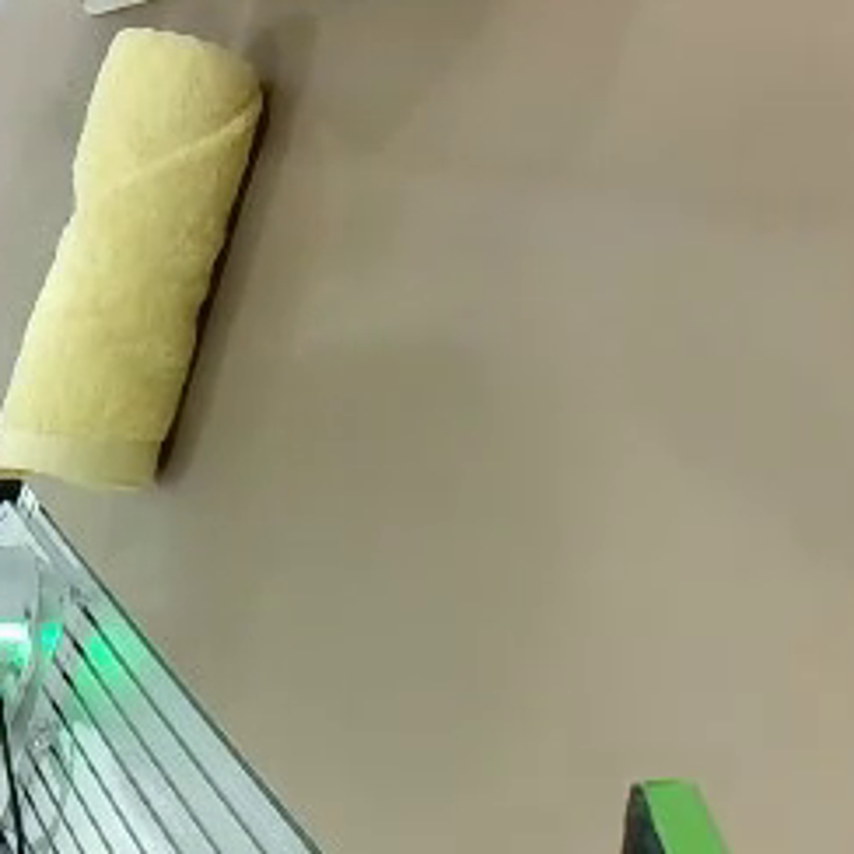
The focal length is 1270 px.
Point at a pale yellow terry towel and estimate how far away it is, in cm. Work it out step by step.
Pixel: (173, 110)
Opposite edges: (70, 476), (195, 39)
Span in pixels = √((195 - 70)² + (476 - 39)²) = 455 px
Real span ≈ 20.8 cm
Distance = focal length × real span / span in pixels = 1270 × 20.8 / 455 = 58.1 cm
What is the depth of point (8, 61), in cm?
107.9
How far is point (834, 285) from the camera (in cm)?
29.2
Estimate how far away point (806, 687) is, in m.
0.28
